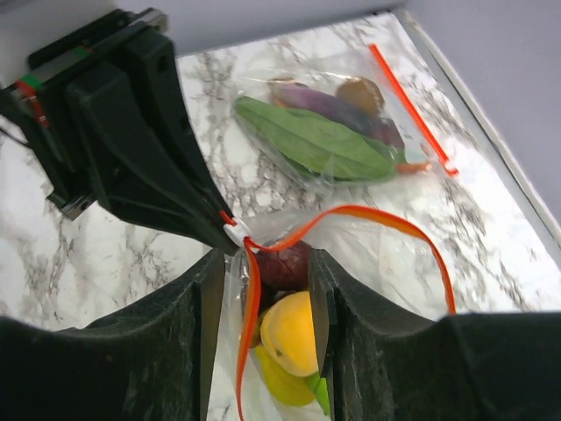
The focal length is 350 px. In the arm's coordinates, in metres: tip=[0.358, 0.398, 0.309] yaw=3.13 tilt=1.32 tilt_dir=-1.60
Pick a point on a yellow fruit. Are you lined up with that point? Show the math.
Yellow fruit: at (287, 326)
Spot straight below the gripper: (264, 285)
Error right in the image: about 0.019 m
Error up in the image: about -0.014 m
Image right, in the arm's axes = (cos(yaw), sin(yaw)) = (cos(3.13), sin(3.13)) = (-1.000, 0.012)
Image up, in the arm's axes = (-sin(yaw), cos(yaw)) = (-0.012, -1.000)
Move = error right * image right + error up * image up = 0.019 * (-1.000, 0.012) + (-0.014) * (-0.012, -1.000) = (-0.019, 0.014) m
New position = tip + move = (0.358, 0.398) + (-0.019, 0.014) = (0.339, 0.412) m
Distance to move = sqrt((-0.019)^2 + 0.014^2) = 0.024 m
Lined up (within 0.02 m)? 0.024 >= 0.02, so no
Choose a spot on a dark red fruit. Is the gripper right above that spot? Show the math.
Dark red fruit: at (283, 269)
Spot straight below the gripper: (264, 285)
Error right in the image: about 0.022 m
Error up in the image: about 0.054 m
Image right, in the arm's axes = (cos(yaw), sin(yaw)) = (cos(3.13), sin(3.13)) = (-1.000, 0.012)
Image up, in the arm's axes = (-sin(yaw), cos(yaw)) = (-0.012, -1.000)
Move = error right * image right + error up * image up = 0.022 * (-1.000, 0.012) + 0.054 * (-0.012, -1.000) = (-0.023, -0.054) m
New position = tip + move = (0.358, 0.398) + (-0.023, -0.054) = (0.335, 0.344) m
Distance to move = sqrt((-0.023)^2 + (-0.054)^2) = 0.059 m
Lined up (within 0.02 m)? 0.059 >= 0.02, so no
